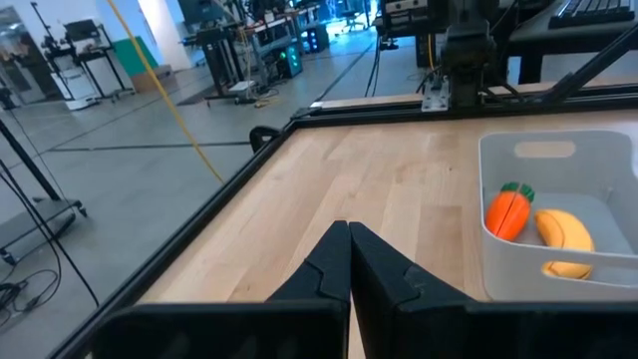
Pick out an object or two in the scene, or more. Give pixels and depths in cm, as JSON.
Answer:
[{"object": "carrot", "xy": [507, 211], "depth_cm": 32.0}]

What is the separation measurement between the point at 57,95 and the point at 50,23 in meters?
1.073

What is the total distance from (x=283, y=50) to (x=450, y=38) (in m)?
4.192

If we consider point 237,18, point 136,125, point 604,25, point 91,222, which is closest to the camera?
point 604,25

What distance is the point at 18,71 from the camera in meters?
4.866

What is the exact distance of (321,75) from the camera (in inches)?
173.83

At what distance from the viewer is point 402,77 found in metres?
3.384

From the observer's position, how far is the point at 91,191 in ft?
8.766

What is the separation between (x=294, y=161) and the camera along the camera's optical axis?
0.600 metres

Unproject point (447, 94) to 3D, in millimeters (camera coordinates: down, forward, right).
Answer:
(-183, 665, 259)

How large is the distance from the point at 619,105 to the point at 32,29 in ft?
22.025

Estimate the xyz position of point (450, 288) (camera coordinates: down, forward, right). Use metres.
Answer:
(0.021, 0.063, 0.025)

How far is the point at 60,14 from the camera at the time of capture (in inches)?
191.21

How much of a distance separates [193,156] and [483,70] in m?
2.711

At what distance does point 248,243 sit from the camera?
0.420m

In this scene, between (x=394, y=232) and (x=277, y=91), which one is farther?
(x=277, y=91)

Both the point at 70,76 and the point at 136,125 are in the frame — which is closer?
the point at 136,125

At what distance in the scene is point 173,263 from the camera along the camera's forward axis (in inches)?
16.44
